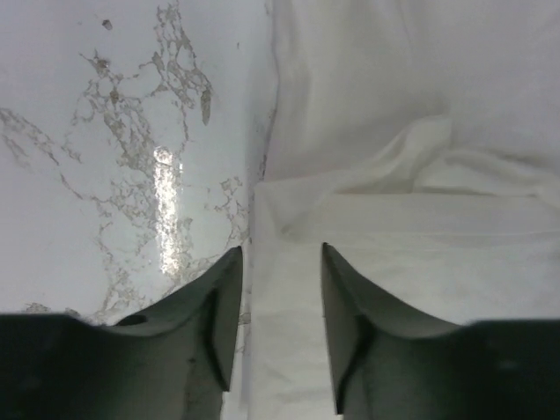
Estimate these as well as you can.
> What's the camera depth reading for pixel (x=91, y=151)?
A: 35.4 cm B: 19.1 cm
B
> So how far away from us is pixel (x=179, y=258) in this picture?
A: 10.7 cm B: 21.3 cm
B
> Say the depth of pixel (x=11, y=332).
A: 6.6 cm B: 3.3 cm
B
